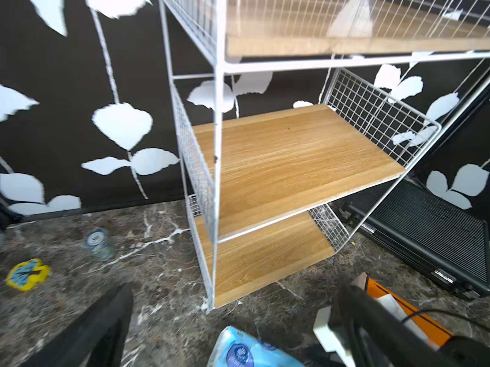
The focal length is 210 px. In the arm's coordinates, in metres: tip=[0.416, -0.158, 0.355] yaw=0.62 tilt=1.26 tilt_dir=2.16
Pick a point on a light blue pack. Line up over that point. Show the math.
Light blue pack: at (239, 350)
Spot straight below the gripper: below the image
Error right in the image ≈ 0.030 m
Error up in the image ≈ 0.019 m
Image right, in the arm's axes = (cos(yaw), sin(yaw)) = (cos(0.62), sin(0.62)) = (0.814, 0.581)
Image up, in the arm's axes = (-sin(yaw), cos(yaw)) = (-0.581, 0.814)
Move = error right × image right + error up × image up = 0.030 × (0.814, 0.581) + 0.019 × (-0.581, 0.814) = (0.013, 0.033) m
New position = tip + move = (0.416, -0.158) + (0.013, 0.033) = (0.429, -0.125) m
Length of the move = √(0.013² + 0.033²) = 0.035 m
Already lined up (within 0.02 m)? 0.035 ≥ 0.02, so no
